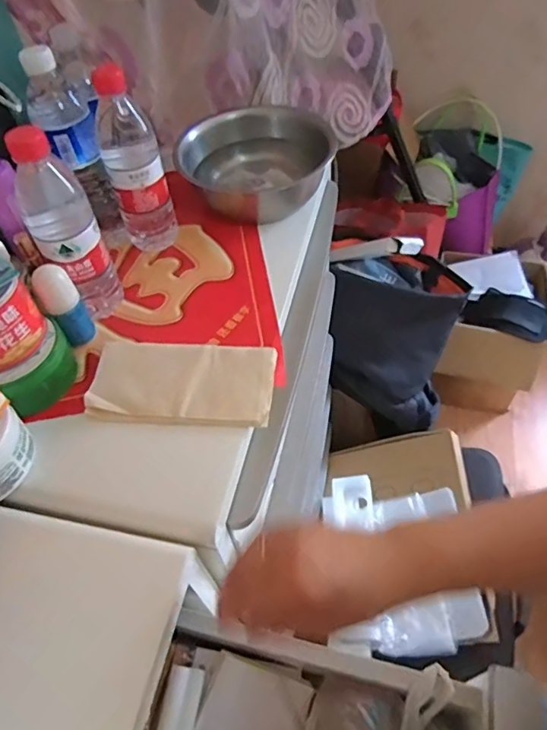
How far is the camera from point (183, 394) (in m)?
0.498

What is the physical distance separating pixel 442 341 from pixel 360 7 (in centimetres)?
67.3

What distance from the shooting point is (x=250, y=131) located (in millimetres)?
706

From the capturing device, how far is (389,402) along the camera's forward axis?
3.795ft

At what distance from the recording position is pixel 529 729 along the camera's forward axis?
0.352 meters

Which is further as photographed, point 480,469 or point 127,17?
point 480,469

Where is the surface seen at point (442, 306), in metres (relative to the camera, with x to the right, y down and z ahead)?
(0.364, -0.125, 1.094)

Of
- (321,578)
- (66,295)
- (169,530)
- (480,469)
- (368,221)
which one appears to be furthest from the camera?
(368,221)

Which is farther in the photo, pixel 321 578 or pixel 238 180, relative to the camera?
pixel 238 180

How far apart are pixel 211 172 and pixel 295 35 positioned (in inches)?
10.92

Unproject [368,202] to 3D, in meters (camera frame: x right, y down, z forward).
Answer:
(0.267, -0.458, 1.437)

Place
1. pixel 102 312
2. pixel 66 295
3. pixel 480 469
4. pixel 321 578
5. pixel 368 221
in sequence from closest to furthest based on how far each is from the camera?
pixel 321 578 → pixel 66 295 → pixel 102 312 → pixel 480 469 → pixel 368 221

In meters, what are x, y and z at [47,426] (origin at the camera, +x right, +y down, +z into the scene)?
(-0.215, 0.059, 0.483)

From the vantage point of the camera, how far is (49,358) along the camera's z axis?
1.616 feet

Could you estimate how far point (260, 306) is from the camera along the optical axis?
1.886 feet

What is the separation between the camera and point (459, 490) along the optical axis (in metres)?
1.075

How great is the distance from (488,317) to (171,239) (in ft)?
3.110

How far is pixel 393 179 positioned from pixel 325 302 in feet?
2.449

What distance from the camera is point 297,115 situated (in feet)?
2.256

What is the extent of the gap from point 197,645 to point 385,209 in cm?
123.7

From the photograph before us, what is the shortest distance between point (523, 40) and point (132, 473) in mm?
1594

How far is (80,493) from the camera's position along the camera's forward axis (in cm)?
44.8

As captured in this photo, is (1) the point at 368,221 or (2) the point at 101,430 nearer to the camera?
(2) the point at 101,430
